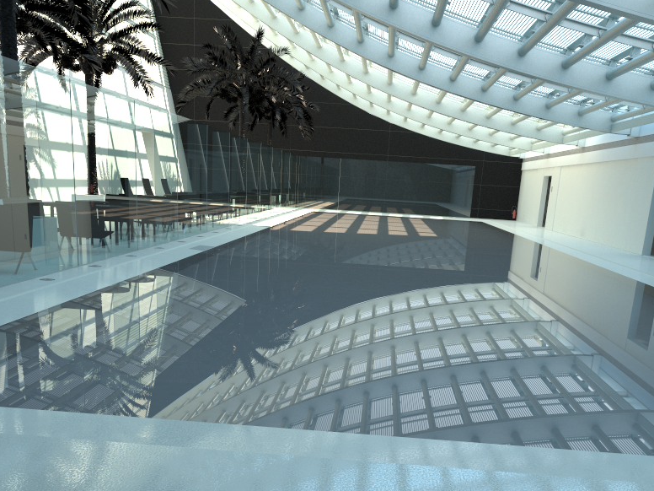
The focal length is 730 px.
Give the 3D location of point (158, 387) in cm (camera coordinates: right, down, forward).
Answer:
(-124, 102, 529)

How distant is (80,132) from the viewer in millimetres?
11669

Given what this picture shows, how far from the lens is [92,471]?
11.7ft

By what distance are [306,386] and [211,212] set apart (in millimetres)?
15409

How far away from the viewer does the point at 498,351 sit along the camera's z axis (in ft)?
23.7

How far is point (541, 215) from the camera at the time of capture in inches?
1396

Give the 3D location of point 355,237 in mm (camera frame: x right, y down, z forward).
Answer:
(821, -209, 21922)

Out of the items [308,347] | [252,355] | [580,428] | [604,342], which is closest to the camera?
[580,428]

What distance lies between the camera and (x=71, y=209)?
11.3 m

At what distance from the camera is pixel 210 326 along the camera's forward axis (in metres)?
7.68

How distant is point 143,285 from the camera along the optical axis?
10.3 meters

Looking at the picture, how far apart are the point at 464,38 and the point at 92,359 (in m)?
12.9

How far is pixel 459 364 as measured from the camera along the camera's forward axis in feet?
21.4

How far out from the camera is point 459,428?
469cm

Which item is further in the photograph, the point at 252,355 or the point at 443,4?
the point at 443,4

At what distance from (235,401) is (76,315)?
3.44 meters

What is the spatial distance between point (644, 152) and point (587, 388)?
17.7 metres

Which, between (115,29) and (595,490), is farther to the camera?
(115,29)

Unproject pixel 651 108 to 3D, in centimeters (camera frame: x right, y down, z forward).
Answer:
(797, -328, 1918)

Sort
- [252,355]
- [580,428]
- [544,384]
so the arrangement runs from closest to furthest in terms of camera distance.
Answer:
[580,428]
[544,384]
[252,355]

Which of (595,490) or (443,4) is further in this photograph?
(443,4)

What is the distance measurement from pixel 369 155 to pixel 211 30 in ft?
34.0

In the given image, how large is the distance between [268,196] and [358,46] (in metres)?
9.01
